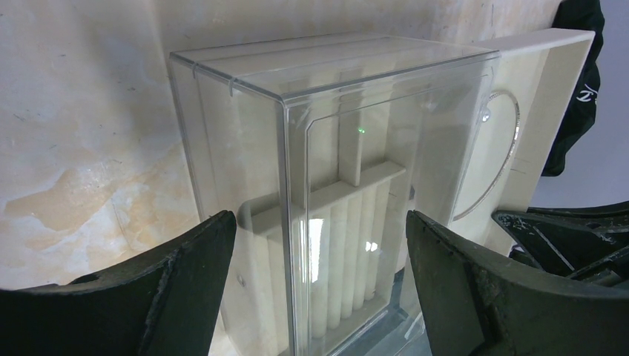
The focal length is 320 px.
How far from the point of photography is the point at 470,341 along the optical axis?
3.35 inches

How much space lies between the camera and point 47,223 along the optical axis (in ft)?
0.508

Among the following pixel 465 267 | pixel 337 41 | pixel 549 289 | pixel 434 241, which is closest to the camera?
pixel 549 289

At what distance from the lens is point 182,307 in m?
0.092

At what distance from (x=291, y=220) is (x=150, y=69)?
4.19 inches

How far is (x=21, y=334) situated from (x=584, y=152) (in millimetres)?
881

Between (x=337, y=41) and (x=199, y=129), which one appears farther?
(x=337, y=41)

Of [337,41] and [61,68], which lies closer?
[61,68]

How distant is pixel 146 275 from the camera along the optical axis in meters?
0.076

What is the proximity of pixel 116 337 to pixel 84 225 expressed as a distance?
0.131m

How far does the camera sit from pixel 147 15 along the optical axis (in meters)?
0.147

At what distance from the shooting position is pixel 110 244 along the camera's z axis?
179 millimetres

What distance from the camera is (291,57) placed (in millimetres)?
158

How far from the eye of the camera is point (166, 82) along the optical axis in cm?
16.4

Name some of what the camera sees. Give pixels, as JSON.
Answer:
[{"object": "clear case", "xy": [334, 148]}]

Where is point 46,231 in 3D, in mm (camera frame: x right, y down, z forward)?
(-134, 26, 156)

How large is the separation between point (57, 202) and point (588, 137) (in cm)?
86.3

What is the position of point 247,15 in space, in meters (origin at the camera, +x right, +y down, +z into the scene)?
(-0.040, -0.090, 0.177)
